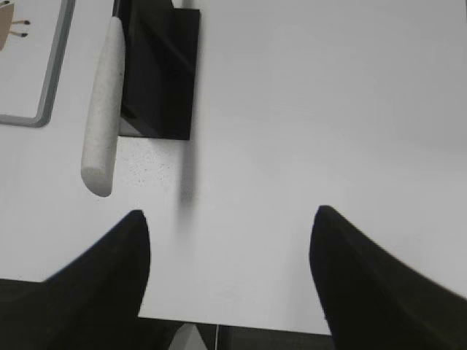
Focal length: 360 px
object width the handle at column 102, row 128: 0.020 m
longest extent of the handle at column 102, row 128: 0.131 m
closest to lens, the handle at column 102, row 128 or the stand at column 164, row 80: the handle
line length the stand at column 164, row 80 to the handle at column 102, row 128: 0.151 m
